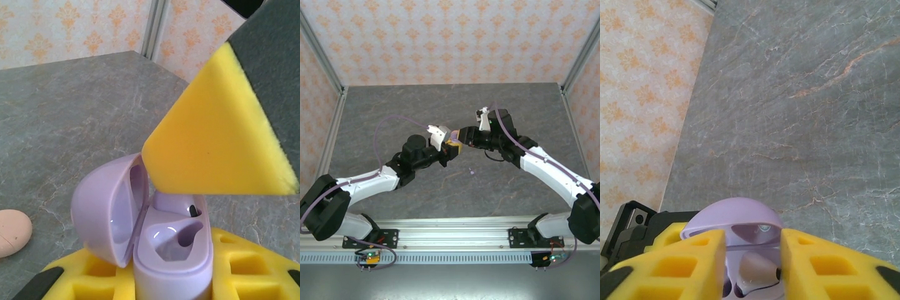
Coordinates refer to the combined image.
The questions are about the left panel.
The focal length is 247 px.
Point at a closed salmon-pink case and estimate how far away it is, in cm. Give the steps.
Position in the image: (2, 233)
Edge pixels: (3, 210), (3, 257)
Apparent span = 257 - 210 = 47 px
Real span: about 4.8 cm
Distance = focal length * real span / apparent span = 247 * 4.8 / 47 = 25.2 cm
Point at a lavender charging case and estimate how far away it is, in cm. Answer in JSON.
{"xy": [174, 265], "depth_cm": 5.6}
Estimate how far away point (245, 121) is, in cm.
5.1
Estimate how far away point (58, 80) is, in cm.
50.5
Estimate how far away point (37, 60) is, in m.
0.531
